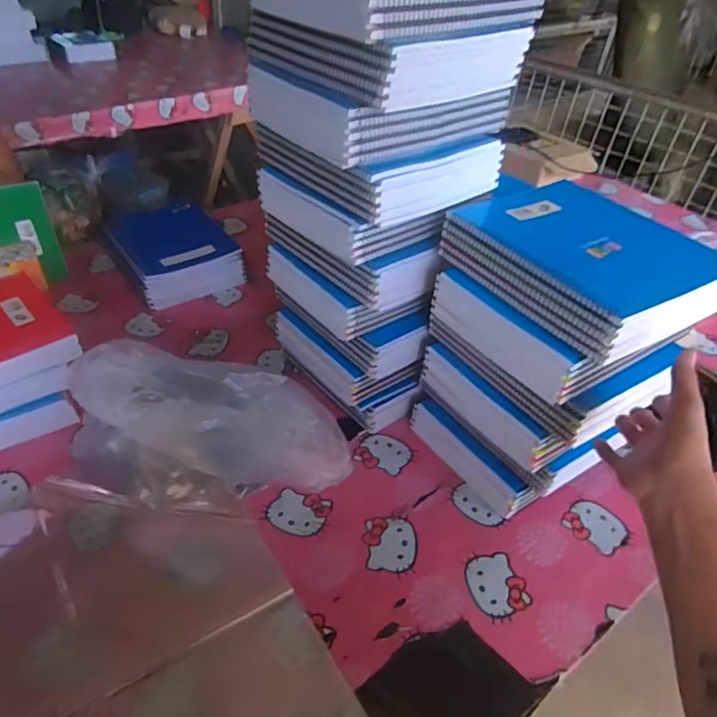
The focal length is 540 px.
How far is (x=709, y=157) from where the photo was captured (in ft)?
5.176

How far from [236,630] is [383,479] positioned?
28.9cm

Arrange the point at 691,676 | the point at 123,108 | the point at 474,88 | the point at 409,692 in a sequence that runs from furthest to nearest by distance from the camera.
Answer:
the point at 123,108, the point at 474,88, the point at 409,692, the point at 691,676

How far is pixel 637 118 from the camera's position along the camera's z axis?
1.715m

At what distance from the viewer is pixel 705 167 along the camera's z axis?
62.67 inches

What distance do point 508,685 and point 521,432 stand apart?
0.285 meters

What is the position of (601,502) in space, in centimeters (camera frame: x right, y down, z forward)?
(35.2, 21.1, 77.6)

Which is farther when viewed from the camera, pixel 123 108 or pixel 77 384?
pixel 123 108

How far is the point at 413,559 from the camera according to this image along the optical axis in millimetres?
685

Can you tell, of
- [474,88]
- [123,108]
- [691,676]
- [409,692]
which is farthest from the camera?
[123,108]

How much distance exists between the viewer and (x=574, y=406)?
1.934ft

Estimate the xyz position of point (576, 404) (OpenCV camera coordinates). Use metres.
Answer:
(0.235, 0.052, 0.589)

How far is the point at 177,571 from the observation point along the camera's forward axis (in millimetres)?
653

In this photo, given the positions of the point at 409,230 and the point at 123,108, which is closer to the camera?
the point at 409,230

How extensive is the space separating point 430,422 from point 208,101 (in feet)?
6.884

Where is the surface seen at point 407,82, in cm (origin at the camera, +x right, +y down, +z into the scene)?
(4.8, -27.1, 56.3)

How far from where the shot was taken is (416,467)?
80.2 cm

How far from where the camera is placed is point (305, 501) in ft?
2.428

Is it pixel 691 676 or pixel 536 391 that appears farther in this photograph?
pixel 536 391

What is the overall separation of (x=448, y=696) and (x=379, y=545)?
0.634ft

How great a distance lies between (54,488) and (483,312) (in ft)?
2.019

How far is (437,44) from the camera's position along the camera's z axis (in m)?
0.562

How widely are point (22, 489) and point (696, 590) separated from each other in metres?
0.794
